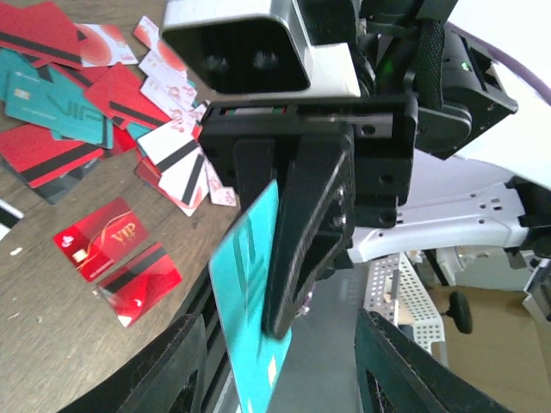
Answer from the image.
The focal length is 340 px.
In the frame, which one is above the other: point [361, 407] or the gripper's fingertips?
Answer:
The gripper's fingertips appear above point [361, 407] in the frame.
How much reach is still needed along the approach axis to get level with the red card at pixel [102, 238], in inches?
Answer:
To be level with the red card at pixel [102, 238], the gripper must still advance 9 inches.
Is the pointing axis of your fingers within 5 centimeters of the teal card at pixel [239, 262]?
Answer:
Yes
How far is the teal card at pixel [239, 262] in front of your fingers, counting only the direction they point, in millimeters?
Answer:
The approach depth from the fingertips to the teal card at pixel [239, 262] is about 14 millimeters.
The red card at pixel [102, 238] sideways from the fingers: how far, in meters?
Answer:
The lateral move that lines the hand up with the red card at pixel [102, 238] is 0.18 meters left.
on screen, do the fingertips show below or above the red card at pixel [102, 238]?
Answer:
The fingertips appear below the red card at pixel [102, 238] in the photo.
